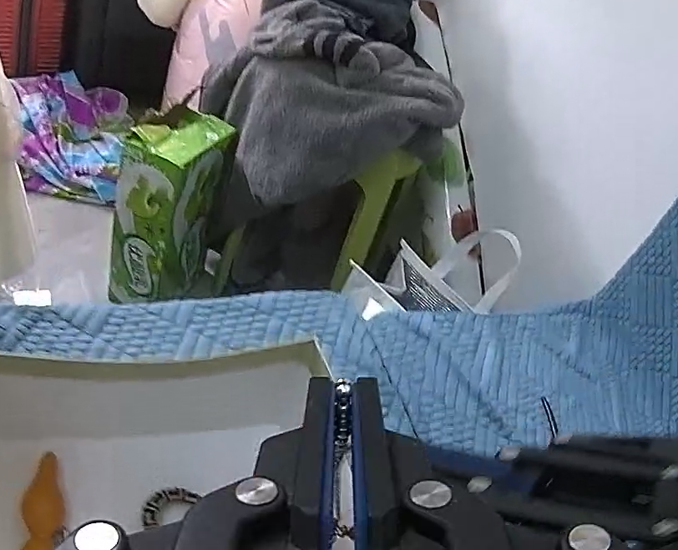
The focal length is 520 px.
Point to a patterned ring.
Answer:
(160, 501)

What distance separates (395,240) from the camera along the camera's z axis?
0.877 meters

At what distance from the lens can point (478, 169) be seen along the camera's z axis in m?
0.950

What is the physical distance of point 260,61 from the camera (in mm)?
765

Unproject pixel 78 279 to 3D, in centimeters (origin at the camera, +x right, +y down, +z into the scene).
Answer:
(-52.0, 1.1, 93.3)

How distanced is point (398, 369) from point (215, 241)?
0.603 metres

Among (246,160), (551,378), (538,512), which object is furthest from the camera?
(246,160)

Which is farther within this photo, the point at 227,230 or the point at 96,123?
the point at 96,123

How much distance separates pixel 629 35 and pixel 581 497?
0.746m

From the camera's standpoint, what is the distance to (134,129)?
711 mm

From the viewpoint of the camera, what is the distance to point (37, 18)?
1.118 metres

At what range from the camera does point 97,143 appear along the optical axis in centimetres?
114.0

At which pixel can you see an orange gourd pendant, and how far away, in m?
(44, 508), 0.257 m

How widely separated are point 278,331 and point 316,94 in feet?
1.336

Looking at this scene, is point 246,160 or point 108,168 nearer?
point 246,160

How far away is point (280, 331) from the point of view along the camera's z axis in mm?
455

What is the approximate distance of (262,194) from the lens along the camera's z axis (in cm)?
77.2

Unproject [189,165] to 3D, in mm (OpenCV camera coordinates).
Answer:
(-222, -161, 727)

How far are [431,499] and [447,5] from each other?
1.113m
